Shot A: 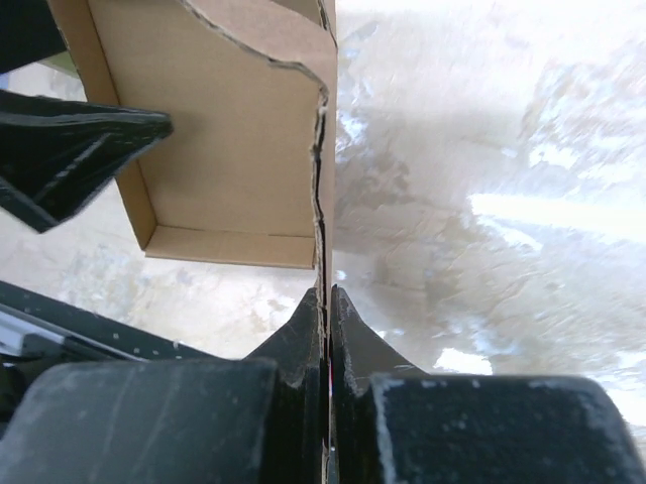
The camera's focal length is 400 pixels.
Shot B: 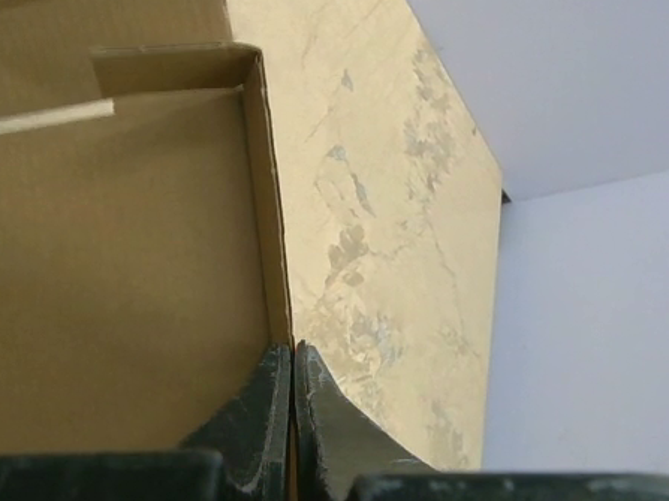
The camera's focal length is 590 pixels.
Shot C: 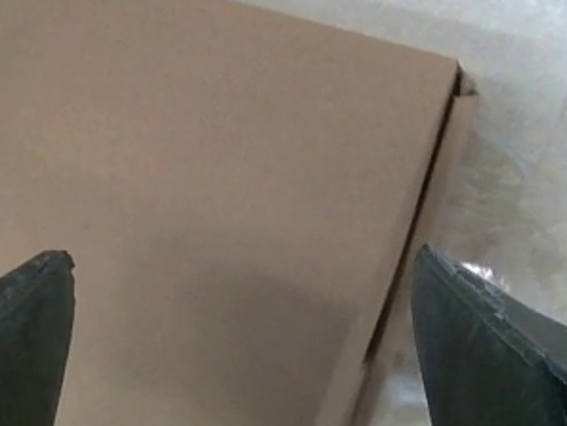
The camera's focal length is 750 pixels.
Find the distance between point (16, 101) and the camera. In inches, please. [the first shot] The camera is 6.1 in from point (16, 101).
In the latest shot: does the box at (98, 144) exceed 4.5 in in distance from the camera yes
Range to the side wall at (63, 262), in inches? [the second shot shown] 6.8 in, roughly.
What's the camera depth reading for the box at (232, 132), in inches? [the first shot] 10.0 in from the camera.
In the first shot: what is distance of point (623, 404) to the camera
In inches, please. 10.4 in from the camera.
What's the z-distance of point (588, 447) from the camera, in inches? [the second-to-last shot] Around 23.6 in.
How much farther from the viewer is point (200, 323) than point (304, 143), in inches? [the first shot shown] About 6.3 in further away.
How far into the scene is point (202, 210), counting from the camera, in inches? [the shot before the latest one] It's about 6.7 in away.
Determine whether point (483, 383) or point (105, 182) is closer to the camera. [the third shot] The nearer one is point (483, 383).
